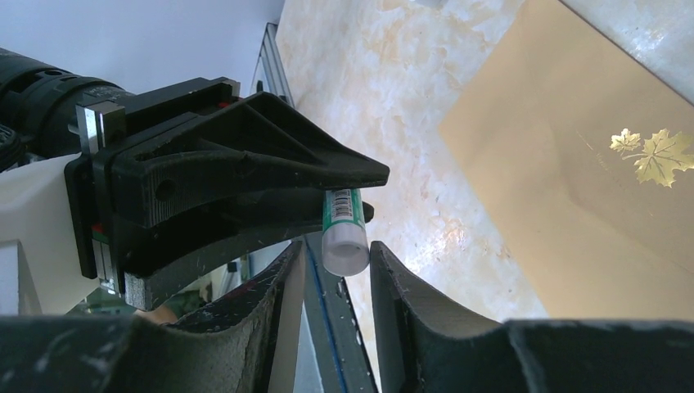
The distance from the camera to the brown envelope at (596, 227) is 173 mm.
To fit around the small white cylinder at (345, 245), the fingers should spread 18 mm.
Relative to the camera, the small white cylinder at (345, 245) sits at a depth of 141 mm.
